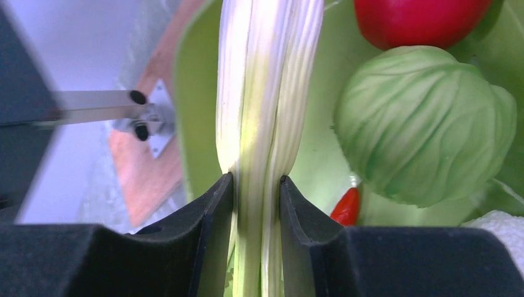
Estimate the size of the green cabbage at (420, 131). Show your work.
True size ≈ 7.8 cm
Edges: (387, 197), (457, 61)
Size in the image = √((457 − 387)² + (197 − 61)²) = 153 px
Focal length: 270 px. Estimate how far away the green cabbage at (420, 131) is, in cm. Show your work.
Depth = focal length × true size / size in the image = 270 × 7.8 / 153 = 13.8 cm
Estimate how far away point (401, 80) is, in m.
0.14
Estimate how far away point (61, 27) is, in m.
0.47
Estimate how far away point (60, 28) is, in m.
0.47
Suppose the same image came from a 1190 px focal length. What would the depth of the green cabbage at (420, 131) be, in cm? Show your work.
Depth = focal length × true size / size in the image = 1190 × 7.8 / 153 = 60.7 cm
